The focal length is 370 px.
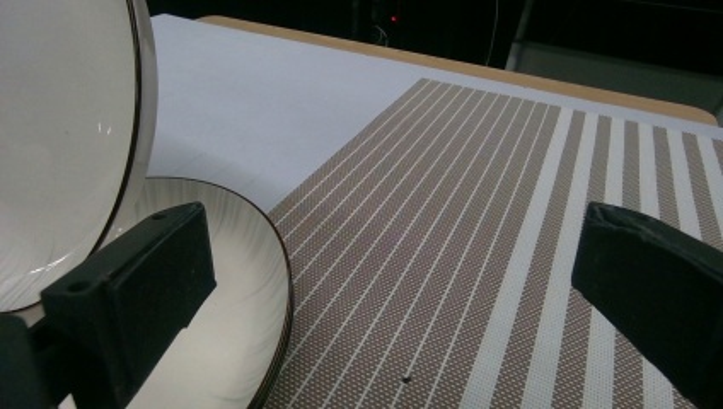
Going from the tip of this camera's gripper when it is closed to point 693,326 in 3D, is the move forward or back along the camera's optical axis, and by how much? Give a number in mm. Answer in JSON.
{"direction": "back", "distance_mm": 52}

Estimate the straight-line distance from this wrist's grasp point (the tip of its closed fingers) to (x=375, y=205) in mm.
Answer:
143

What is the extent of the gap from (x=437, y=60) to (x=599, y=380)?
456 mm

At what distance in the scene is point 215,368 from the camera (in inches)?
6.20

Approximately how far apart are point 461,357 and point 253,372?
0.093 meters

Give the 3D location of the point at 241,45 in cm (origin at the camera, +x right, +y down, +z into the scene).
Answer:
(-16.3, -21.8, 50.4)

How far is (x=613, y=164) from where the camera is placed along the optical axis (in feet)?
0.956

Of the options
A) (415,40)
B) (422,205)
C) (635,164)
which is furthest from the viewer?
(415,40)

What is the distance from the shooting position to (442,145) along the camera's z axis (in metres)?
0.313

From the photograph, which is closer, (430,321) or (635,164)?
(430,321)

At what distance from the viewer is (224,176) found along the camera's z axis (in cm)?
28.1

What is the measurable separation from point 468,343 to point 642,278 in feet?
0.395

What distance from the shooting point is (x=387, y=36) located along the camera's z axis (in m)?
1.872

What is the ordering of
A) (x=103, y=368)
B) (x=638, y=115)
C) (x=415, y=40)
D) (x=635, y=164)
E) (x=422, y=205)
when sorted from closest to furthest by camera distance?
(x=103, y=368) < (x=422, y=205) < (x=635, y=164) < (x=638, y=115) < (x=415, y=40)

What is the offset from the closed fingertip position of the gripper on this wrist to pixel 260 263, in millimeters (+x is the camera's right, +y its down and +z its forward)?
(-58, 22, 67)

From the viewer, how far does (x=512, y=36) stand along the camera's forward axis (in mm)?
1516

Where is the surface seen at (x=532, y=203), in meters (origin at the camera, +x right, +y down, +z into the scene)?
(0.119, 0.000, 0.255)

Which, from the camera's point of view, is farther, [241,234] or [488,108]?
[488,108]

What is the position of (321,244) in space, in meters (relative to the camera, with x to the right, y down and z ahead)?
(-0.024, 0.025, 0.226)

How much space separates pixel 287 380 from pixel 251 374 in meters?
0.027

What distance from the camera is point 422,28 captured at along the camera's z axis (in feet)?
5.741

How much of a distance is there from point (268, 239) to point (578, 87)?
451 mm

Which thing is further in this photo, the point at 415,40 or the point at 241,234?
the point at 415,40

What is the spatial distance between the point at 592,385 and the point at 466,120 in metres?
0.244

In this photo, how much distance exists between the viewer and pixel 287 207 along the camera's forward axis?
25.3 centimetres

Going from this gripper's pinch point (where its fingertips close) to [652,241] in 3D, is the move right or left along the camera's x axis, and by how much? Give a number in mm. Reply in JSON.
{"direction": "right", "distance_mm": 44}

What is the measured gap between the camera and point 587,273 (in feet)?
0.260
